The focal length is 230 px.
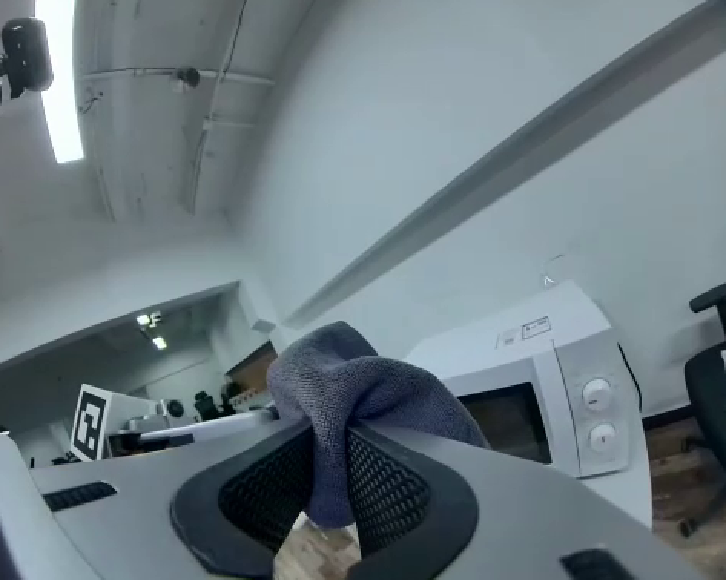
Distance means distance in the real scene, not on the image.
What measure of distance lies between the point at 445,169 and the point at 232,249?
2.406m

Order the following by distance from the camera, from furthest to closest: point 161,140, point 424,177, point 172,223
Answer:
1. point 172,223
2. point 161,140
3. point 424,177

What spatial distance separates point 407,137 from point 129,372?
19.084 feet

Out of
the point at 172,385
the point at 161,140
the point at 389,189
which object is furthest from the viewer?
the point at 172,385

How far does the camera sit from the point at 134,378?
10.246 feet

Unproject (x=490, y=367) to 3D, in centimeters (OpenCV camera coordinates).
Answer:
(18.3, 10.7, 30.5)

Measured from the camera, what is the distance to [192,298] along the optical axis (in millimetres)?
2080

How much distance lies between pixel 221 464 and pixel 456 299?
4.301ft

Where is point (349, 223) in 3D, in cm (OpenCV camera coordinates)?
(-7.8, -40.6, 138.5)

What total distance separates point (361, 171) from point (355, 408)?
132.7 cm

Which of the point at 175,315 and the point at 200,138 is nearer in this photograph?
the point at 200,138

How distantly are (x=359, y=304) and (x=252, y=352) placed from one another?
279.2 centimetres

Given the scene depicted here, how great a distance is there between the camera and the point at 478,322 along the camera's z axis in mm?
568

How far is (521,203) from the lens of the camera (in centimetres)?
91.6

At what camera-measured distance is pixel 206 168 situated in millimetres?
1837

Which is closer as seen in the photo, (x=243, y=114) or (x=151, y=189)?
(x=243, y=114)

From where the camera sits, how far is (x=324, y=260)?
162.8cm

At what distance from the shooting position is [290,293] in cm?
206.8

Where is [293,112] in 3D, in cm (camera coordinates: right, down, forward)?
(-44.8, -127.5, 139.1)

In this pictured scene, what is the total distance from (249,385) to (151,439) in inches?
207.83

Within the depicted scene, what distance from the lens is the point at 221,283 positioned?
2223 millimetres

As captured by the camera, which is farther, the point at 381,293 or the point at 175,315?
the point at 175,315

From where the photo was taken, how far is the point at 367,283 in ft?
5.378
